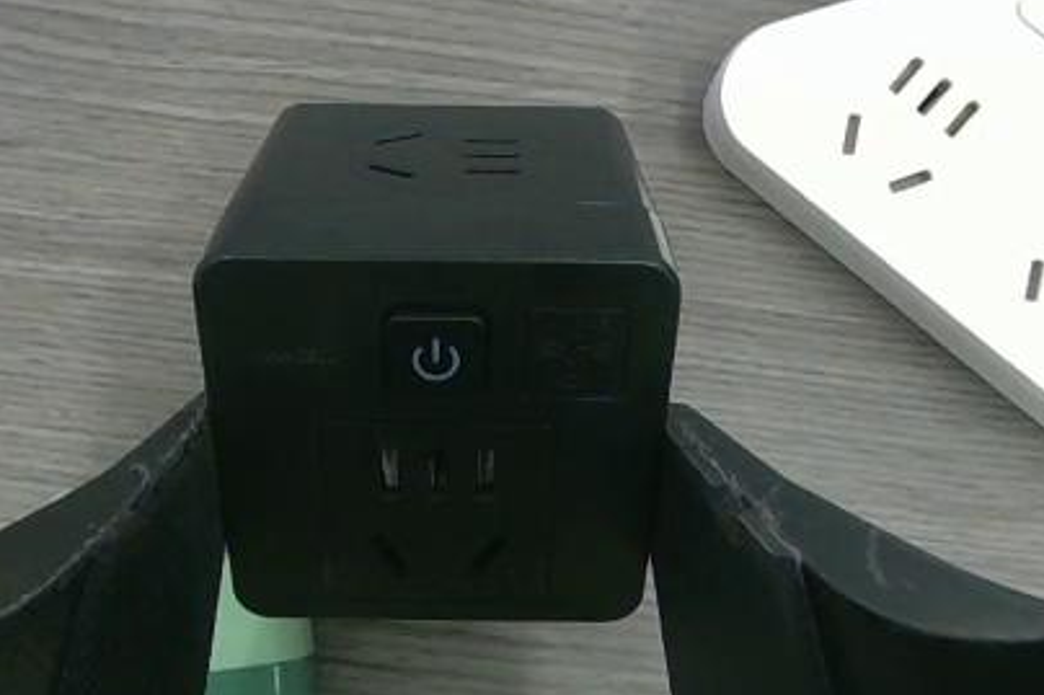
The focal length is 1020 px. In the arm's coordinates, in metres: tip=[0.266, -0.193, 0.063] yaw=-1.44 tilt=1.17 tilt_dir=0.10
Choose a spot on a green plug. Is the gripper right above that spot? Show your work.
Green plug: pixel (262, 693)
Going straight down, the gripper lands at: (452, 434)
Error right in the image ≈ -0.028 m
Error up in the image ≈ -0.038 m
Image right, in the arm's axes = (cos(yaw), sin(yaw)) = (cos(-1.44), sin(-1.44)) = (0.130, -0.991)
Image up, in the arm's axes = (-sin(yaw), cos(yaw)) = (0.991, 0.130)
Move = error right * image right + error up * image up = -0.028 * (0.130, -0.991) + (-0.038) * (0.991, 0.130) = (-0.041, 0.023) m
New position = tip + move = (0.266, -0.193) + (-0.041, 0.023) = (0.225, -0.170) m
Distance to move = sqrt((-0.041)^2 + 0.023^2) = 0.047 m
Lined up (within 0.02 m)? 0.047 >= 0.02, so no
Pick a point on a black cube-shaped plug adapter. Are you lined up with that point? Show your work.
Black cube-shaped plug adapter: pixel (435, 290)
Going straight down, the gripper lands at: (452, 434)
Error right in the image ≈ -0.005 m
Error up in the image ≈ 0.011 m
Image right, in the arm's axes = (cos(yaw), sin(yaw)) = (cos(-1.44), sin(-1.44)) = (0.130, -0.991)
Image up, in the arm's axes = (-sin(yaw), cos(yaw)) = (0.991, 0.130)
Move = error right * image right + error up * image up = -0.005 * (0.130, -0.991) + 0.011 * (0.991, 0.130) = (0.010, 0.006) m
New position = tip + move = (0.266, -0.193) + (0.010, 0.006) = (0.276, -0.187) m
Distance to move = sqrt(0.010^2 + 0.006^2) = 0.012 m
Lined up (within 0.02 m)? 0.012 < 0.02, so yes
